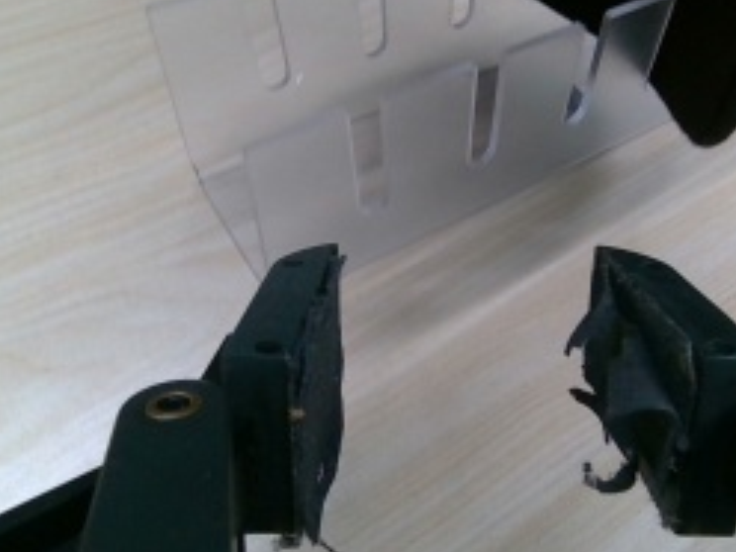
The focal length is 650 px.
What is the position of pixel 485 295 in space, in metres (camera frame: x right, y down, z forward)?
(0.039, 0.006, 0.210)

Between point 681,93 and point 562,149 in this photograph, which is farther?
point 562,149

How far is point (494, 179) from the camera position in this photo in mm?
216

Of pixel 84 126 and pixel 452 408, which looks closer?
pixel 452 408

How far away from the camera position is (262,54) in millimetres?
220

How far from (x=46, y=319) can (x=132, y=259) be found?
31mm

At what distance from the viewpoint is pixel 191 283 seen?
0.21 m

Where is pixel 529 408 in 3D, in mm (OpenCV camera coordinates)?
(48, 39, 187)

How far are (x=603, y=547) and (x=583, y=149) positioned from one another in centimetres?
13.8

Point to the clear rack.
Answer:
(408, 135)

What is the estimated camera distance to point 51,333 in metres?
0.20

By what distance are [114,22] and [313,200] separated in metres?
0.19

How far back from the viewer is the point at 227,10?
0.625 ft

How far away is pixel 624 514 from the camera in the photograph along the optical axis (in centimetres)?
16.9

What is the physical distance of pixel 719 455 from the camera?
7.5 cm

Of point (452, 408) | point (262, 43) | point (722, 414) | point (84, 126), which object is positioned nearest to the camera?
point (722, 414)

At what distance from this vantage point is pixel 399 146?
0.568 feet

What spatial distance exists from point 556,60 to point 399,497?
13.1 cm
